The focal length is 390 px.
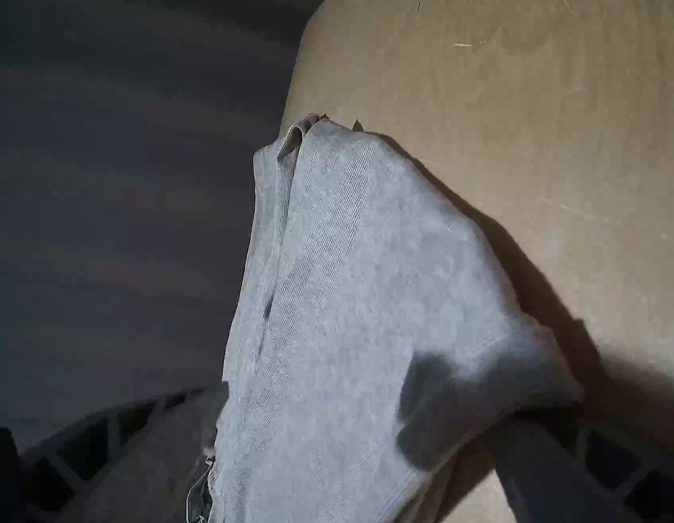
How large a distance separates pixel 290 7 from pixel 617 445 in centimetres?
118.1

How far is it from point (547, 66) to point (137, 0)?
44.13 inches

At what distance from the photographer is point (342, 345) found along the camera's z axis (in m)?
0.203

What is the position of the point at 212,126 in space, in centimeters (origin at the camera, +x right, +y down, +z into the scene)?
(-32.8, -35.7, 101.2)

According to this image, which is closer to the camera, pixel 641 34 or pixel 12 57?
pixel 641 34

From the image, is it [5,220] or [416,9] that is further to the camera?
[5,220]

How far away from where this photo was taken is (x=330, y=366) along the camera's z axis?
0.213m

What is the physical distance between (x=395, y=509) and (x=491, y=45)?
18.0 cm

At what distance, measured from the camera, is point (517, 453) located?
2.95 inches

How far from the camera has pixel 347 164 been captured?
0.755 ft

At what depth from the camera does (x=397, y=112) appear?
0.712 feet

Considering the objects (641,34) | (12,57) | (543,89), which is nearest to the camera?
(641,34)

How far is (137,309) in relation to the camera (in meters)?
1.073

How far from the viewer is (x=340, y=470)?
17.7 cm

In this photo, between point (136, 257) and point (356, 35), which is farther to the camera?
point (136, 257)

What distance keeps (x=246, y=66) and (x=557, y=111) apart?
3.440 ft

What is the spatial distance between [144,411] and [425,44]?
0.209 m

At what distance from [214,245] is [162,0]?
25.37 inches

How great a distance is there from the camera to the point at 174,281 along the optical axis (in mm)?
1084

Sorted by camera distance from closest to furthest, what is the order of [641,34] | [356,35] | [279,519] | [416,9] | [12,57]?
[641,34], [416,9], [279,519], [356,35], [12,57]

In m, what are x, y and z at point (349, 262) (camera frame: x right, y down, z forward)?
(0.007, 0.000, 0.216)

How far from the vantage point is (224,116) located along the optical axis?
101.4 centimetres

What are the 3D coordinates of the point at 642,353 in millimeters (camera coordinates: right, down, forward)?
(68, 20, 76)
